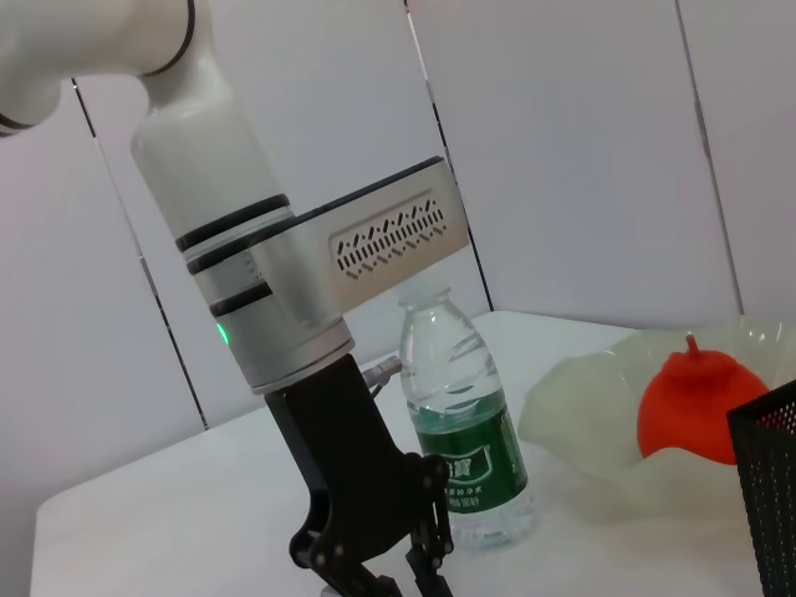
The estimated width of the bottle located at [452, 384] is 6 cm.
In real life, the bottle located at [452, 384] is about 17 cm long.
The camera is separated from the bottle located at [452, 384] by 44 cm.
